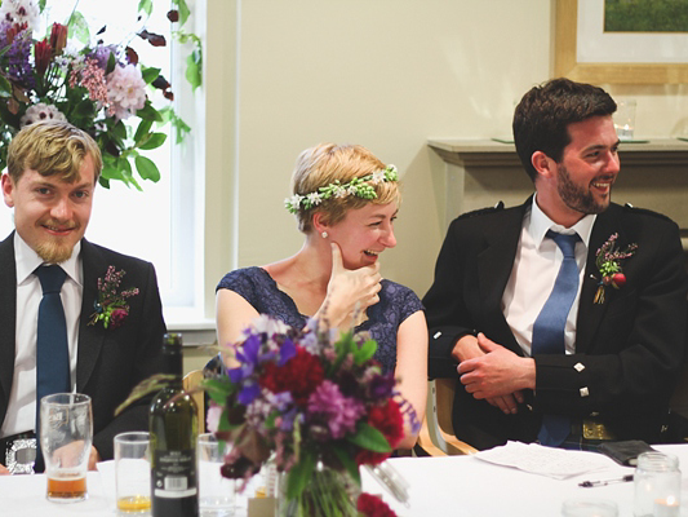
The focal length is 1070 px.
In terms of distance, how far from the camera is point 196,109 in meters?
4.13

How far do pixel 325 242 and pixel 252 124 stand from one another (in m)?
1.03

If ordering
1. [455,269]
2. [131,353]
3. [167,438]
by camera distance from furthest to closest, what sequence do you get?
[455,269]
[131,353]
[167,438]

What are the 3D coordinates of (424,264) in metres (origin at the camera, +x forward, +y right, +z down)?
(4.12, 0.31, 0.02)

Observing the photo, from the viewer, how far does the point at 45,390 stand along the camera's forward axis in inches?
109

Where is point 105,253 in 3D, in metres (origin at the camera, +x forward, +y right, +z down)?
(3.00, -0.67, -0.01)

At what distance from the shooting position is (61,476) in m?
2.03

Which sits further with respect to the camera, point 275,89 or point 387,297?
point 275,89

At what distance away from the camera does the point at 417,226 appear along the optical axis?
161 inches

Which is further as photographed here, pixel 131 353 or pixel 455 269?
pixel 455 269

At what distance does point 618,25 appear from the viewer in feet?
13.5

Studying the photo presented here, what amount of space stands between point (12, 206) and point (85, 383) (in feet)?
1.78

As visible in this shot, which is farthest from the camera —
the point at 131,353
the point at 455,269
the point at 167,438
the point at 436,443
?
the point at 436,443

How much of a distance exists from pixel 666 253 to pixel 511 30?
1.21 m

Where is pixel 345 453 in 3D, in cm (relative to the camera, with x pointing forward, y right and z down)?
(154, 0, 28)

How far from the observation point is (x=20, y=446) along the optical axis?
2.65m

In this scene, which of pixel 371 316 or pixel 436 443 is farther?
pixel 436 443

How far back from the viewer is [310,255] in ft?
10.1

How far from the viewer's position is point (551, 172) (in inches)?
134

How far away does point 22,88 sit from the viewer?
125 inches

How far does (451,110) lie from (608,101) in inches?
34.1

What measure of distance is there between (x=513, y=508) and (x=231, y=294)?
1.16 meters

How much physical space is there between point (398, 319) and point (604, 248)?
0.74m
